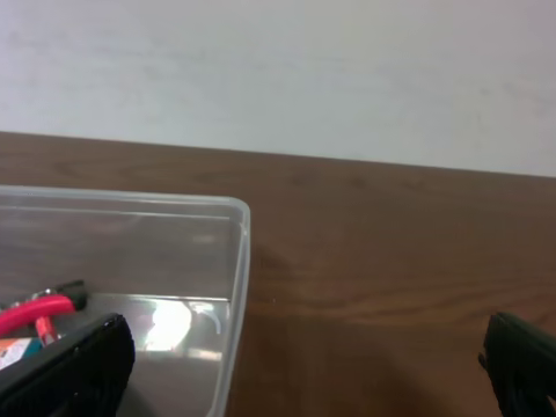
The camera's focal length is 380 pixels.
Point (x=385, y=180) is how far from the camera in centimetres? Tell me briefly.
Answer:
Somewhere near 56.0 cm.
Tell me the distance between the camera and point (x=2, y=248). (in centimetres) Tell me briefly.
Answer:
Roughly 31.0 cm from the viewpoint.
Please tell me whether point (x=38, y=182) or point (x=380, y=270) is farther from the camera. Answer in a sentence.
Answer:
I think point (x=38, y=182).
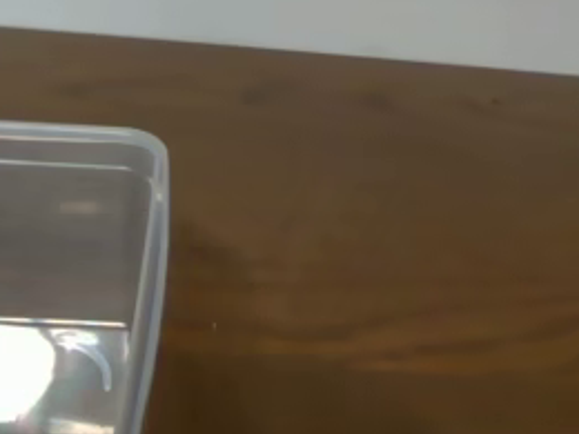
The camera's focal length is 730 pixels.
Point (x=232, y=319) is how far from the camera in centimetres? Tell me briefly.
Answer:
Somewhere near 34.8 cm.
Tell me the distance between the camera and point (x=263, y=76). (in centimetres) Tell me briefly.
Answer:
Roughly 56.7 cm from the viewpoint.
Please tell me whether point (x=217, y=257) or point (x=321, y=136) is farther from the camera. Answer in a sentence.
Answer:
I think point (x=321, y=136).
